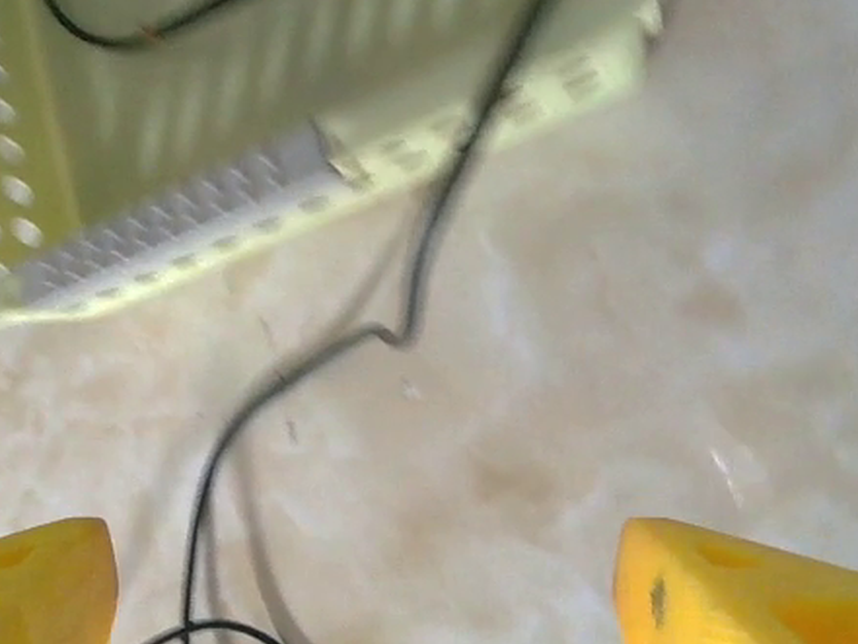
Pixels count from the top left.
How far off is the yellow basket at (12, 172) from the hand's fingertips? Reply in plain English.
I'd put it at 20.8 centimetres.
